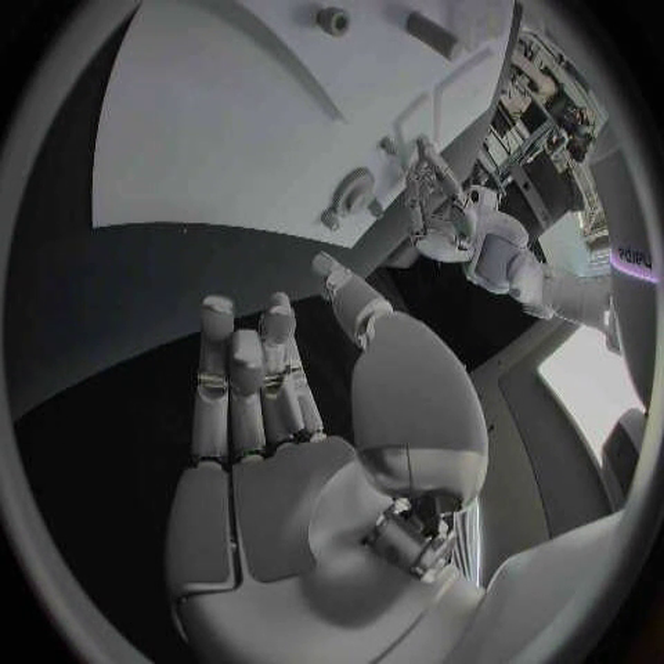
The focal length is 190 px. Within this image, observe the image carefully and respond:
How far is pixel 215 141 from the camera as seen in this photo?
0.08m

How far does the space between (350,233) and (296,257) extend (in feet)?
0.38

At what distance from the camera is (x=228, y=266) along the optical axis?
18.7 cm

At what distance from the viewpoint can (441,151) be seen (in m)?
0.25

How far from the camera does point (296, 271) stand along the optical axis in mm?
319

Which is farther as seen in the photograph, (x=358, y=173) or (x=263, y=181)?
(x=358, y=173)

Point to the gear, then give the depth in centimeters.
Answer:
(358, 191), 19.4 centimeters

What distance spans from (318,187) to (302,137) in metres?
0.06

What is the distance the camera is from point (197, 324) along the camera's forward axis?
222 mm

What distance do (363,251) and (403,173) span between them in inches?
9.17

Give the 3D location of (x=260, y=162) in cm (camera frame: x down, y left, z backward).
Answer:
(-10.0, 4.9, -11.1)

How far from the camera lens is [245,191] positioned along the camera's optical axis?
12.4cm

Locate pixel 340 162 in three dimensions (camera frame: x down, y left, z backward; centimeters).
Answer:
(-13.8, -1.5, -16.1)

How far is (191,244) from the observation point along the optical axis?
128 millimetres

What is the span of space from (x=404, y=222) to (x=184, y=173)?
54.2 centimetres

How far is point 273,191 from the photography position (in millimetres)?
143

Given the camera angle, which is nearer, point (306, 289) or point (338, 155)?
point (338, 155)

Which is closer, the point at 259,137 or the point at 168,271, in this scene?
the point at 259,137
